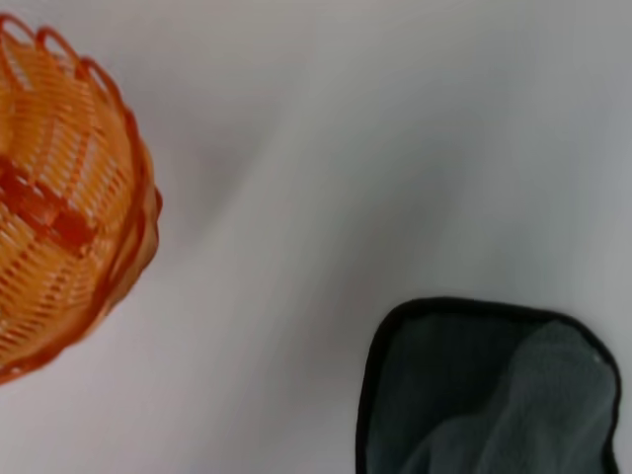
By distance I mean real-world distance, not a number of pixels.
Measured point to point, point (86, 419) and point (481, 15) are 0.295 m apart.
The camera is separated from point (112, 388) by 0.328 m.
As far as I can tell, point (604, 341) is 0.295 m from the camera.
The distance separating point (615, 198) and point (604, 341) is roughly 0.069 m.
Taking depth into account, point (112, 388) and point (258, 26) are 0.210 m apart.
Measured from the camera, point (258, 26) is 0.334 m away.
